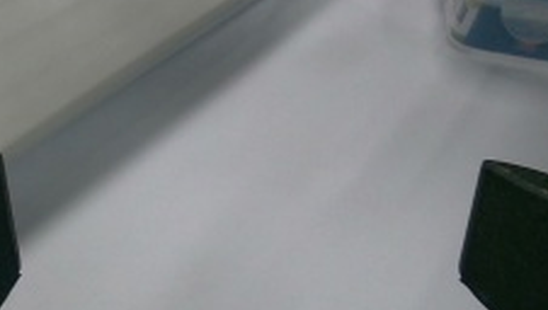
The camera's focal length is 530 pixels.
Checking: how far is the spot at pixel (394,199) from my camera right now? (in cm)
I'd estimate 27.3 cm.
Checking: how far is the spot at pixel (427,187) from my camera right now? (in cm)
I'd estimate 28.2 cm.
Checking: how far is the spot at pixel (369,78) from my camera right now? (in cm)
I'd estimate 33.5 cm.
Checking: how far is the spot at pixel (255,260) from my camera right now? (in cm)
I'd estimate 23.7 cm.
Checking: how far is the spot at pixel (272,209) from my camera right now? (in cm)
I'd estimate 25.8 cm.
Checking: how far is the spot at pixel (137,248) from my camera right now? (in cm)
I'd estimate 23.1 cm.
